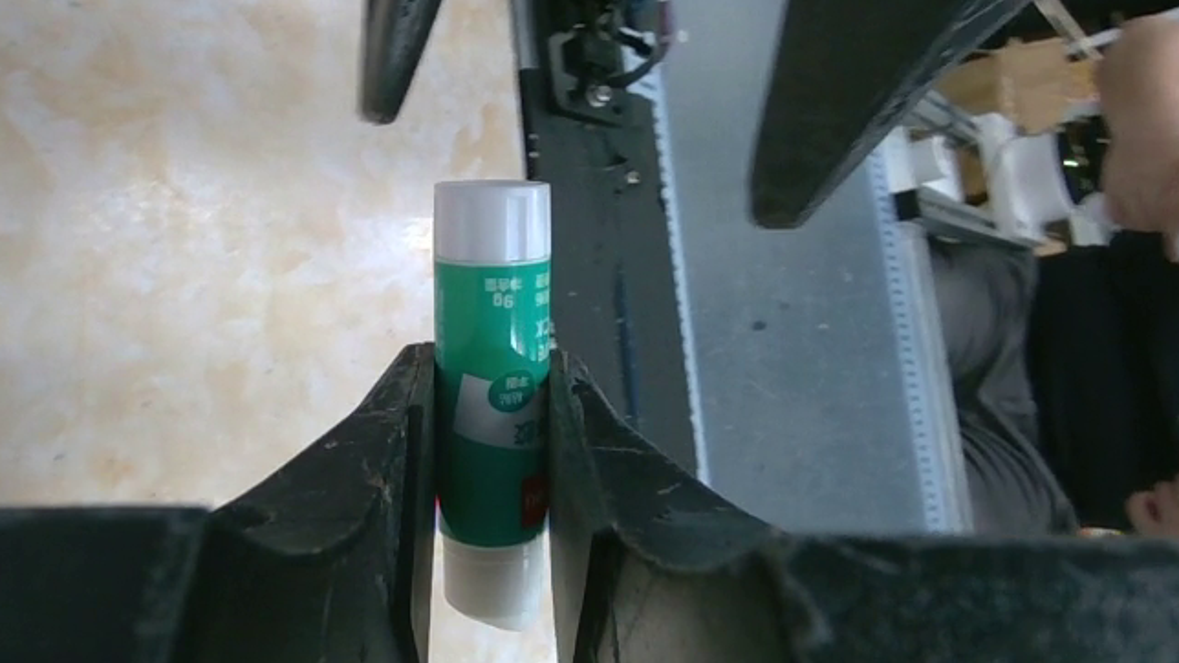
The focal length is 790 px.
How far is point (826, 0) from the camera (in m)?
0.143
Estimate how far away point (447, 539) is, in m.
0.136
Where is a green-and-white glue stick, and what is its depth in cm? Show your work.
Location: (491, 211)
Endpoints: (492, 182), (492, 625)
Size in the image = 625 - 182 = 443 px
Real size: about 7.4 cm
Depth = focal length * real size / size in the image = 790 * 7.4 / 443 = 13.2 cm
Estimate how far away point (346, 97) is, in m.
0.346
